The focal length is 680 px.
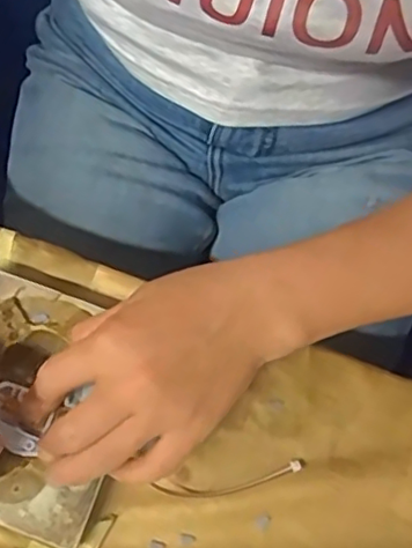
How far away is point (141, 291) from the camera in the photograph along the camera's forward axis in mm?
313

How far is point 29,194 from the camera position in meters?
0.486

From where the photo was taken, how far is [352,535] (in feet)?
1.189

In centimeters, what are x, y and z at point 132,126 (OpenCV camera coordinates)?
(-5.3, -10.7, 48.6)

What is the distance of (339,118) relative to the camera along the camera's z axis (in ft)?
1.429

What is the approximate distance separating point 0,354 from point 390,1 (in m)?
0.246

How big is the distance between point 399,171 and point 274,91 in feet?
0.394

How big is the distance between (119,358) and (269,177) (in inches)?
9.48

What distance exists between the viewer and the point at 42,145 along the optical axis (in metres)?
0.490

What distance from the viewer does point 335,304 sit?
1.028 ft

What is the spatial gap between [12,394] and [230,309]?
0.397ft

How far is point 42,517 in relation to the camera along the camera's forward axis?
0.336 metres

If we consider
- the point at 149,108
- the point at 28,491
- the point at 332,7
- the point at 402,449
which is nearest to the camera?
the point at 332,7

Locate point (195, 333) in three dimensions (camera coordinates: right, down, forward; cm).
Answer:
(-0.5, 2.6, 29.9)

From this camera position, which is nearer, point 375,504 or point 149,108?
point 375,504

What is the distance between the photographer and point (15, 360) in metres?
0.351

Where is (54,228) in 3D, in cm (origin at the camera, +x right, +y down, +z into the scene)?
(-10.6, -3.2, 47.4)

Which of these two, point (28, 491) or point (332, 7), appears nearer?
point (332, 7)

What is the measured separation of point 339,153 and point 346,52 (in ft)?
0.562

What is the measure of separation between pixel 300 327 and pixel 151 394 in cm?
7.5

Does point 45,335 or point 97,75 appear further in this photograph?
point 97,75

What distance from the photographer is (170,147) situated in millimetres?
494

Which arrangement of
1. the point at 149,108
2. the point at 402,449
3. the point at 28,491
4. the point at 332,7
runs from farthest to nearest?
the point at 149,108 → the point at 402,449 → the point at 28,491 → the point at 332,7
